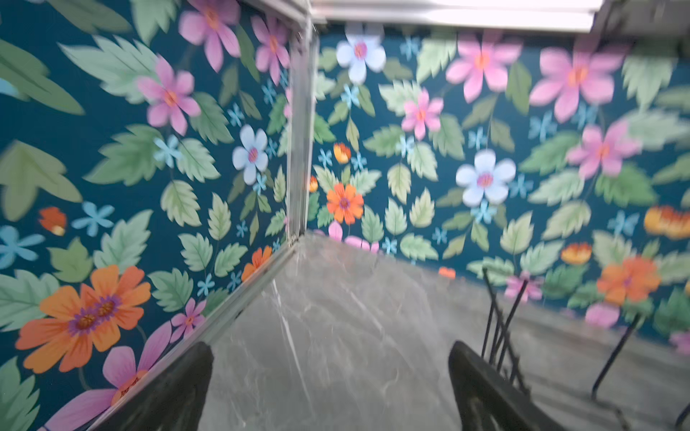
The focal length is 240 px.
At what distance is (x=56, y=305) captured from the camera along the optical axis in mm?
214

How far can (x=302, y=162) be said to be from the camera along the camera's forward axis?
52.1 centimetres

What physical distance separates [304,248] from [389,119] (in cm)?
29.2

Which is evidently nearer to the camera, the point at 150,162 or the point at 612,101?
the point at 150,162

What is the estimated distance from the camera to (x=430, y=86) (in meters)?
0.408

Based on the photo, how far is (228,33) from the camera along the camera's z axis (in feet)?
1.022

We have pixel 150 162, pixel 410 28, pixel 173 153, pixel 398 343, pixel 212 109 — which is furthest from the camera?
pixel 410 28

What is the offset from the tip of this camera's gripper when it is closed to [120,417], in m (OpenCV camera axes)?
(-0.055, -0.002, -0.034)

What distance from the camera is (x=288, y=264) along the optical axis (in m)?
0.461

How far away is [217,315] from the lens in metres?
0.361

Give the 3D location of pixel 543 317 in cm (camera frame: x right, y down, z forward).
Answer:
(36.0, 16.1, 41.1)

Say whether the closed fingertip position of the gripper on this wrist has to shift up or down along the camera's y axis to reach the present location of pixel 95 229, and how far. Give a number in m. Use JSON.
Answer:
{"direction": "up", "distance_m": 0.039}

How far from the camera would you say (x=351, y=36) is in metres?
0.427

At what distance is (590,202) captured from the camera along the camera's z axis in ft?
1.246

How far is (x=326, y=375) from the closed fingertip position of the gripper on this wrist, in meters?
0.231

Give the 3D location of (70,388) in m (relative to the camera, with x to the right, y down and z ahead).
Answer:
(-0.260, 0.158, 0.236)

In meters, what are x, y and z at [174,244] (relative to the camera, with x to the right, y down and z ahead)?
(-0.204, 0.032, 0.308)

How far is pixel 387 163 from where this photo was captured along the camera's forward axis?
477mm

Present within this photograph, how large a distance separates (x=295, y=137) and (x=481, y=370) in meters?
0.483

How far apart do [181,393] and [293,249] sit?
0.432 meters

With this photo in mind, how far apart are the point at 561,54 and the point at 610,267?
0.327 m

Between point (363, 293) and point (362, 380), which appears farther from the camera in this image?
point (363, 293)

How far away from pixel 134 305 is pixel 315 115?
41.5 cm

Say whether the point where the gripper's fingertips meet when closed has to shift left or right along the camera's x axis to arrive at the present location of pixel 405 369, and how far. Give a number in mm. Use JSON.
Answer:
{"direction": "right", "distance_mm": 91}

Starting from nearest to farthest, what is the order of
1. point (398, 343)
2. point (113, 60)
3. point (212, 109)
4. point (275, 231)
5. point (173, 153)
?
1. point (113, 60)
2. point (173, 153)
3. point (212, 109)
4. point (398, 343)
5. point (275, 231)

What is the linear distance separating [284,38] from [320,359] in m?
0.468
